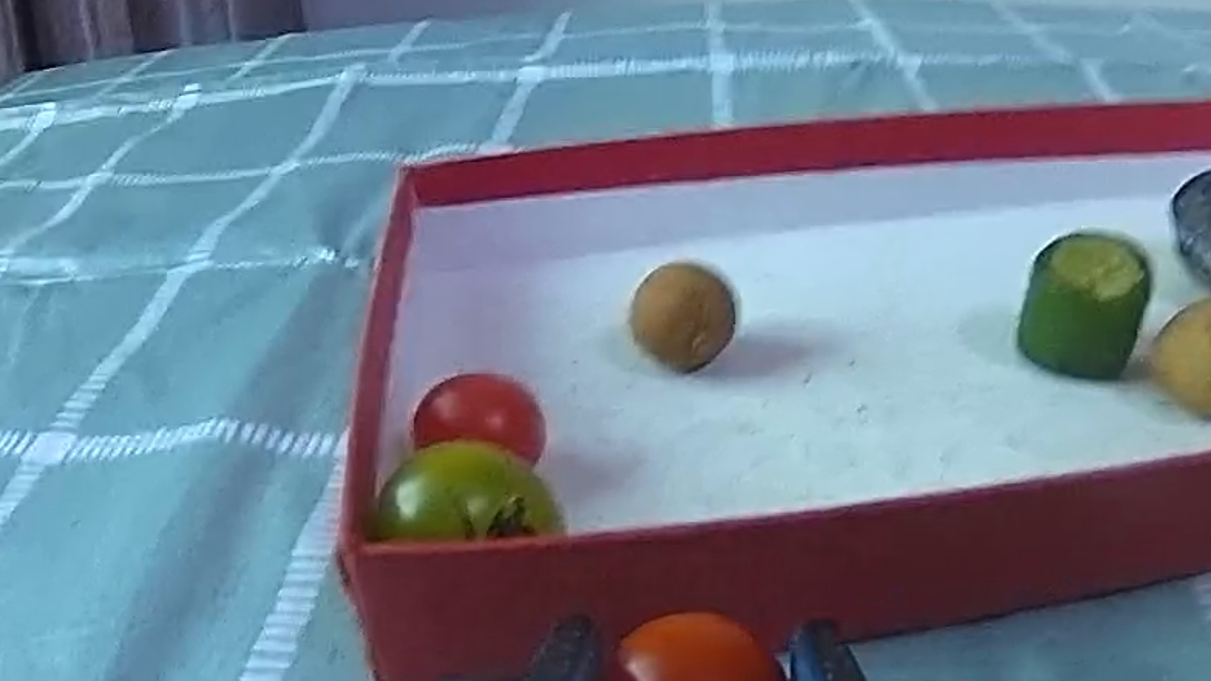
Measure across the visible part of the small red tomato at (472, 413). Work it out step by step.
Physical size ≈ 2.7 cm
Edge pixels: (419, 406), (544, 423)
Size in pixels = √((544 − 419)² + (423 − 406)²) = 126 px
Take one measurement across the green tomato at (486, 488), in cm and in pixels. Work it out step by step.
Physical size ≈ 2.9 cm
Edge pixels: (379, 493), (545, 486)
Size in pixels = √((545 − 379)² + (493 − 486)²) = 166 px
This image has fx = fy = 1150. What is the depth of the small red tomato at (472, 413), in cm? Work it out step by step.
Distance = focal length × physical size ÷ size in pixels = 1150 × 2.7 ÷ 126 = 24.6 cm
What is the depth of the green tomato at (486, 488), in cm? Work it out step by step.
Distance = focal length × physical size ÷ size in pixels = 1150 × 2.9 ÷ 166 = 20.1 cm
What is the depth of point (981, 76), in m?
0.527
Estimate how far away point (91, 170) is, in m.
0.467
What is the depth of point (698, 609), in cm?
18.8
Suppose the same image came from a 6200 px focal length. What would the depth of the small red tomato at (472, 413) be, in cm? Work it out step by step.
Distance = focal length × physical size ÷ size in pixels = 6200 × 2.7 ÷ 126 = 132.9 cm
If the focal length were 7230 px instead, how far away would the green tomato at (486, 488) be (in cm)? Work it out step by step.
Distance = focal length × physical size ÷ size in pixels = 7230 × 2.9 ÷ 166 = 126.3 cm
